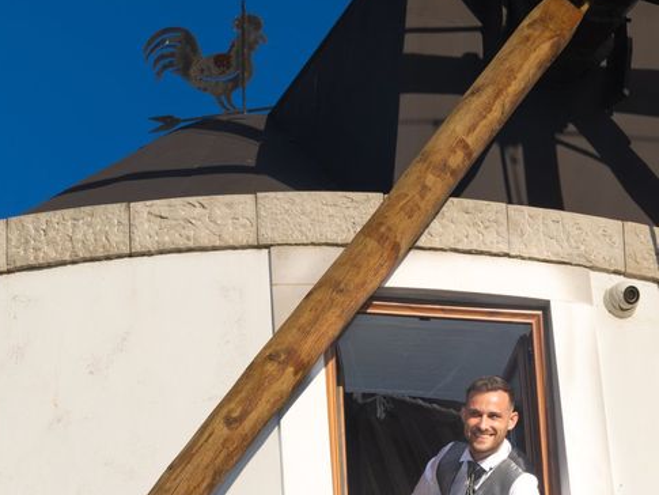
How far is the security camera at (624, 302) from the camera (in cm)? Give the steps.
Endpoints: (603, 299), (640, 299)
Real size ≈ 25.6 cm
Size in pixels = 640 - 603 = 37 px
Focal length ≈ 1810 px
Depth = focal length × real size / size in pixels = 1810 × 25.6 / 37 = 1252.3 cm
